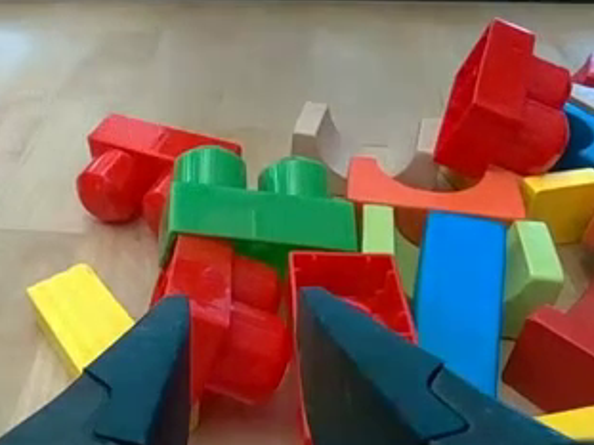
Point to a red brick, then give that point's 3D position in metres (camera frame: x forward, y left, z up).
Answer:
(222,323), at (0.157, 0.019, -0.026)

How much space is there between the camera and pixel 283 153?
0.991 ft

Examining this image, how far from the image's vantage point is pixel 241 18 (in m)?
0.435

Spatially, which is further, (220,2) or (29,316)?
(220,2)

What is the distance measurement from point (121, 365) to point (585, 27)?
450 millimetres

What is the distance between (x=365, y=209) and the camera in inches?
8.68

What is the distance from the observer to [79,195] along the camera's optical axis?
0.799 feet

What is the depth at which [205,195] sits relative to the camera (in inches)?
7.84

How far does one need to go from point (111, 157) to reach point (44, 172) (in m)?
0.058

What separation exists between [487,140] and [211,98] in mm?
160

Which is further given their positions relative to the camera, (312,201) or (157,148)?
(157,148)

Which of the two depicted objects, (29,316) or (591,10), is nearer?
(29,316)

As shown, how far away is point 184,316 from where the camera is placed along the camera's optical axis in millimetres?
93

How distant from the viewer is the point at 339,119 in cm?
33.2

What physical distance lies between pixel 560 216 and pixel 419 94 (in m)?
0.134

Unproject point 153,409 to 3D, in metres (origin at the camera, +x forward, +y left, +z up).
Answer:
(0.064, 0.015, -0.020)

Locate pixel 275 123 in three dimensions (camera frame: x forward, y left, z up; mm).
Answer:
(325, 12, 51)

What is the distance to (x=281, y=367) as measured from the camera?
16.8 centimetres
